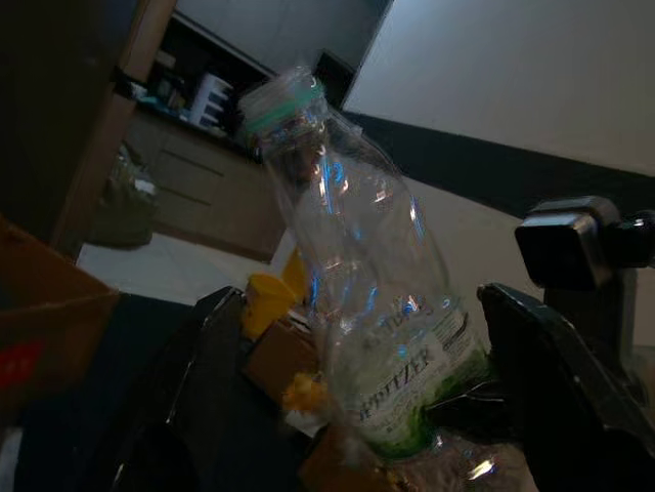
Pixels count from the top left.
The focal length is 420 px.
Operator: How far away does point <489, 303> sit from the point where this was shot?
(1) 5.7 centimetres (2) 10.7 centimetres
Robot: (2)
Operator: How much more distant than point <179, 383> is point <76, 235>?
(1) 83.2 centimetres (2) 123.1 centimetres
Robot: (1)
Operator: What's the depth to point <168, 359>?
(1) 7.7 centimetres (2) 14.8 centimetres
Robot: (1)
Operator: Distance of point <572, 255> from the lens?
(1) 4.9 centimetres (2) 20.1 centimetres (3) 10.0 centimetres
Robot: (2)
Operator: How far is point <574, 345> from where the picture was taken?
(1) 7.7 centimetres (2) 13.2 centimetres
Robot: (1)
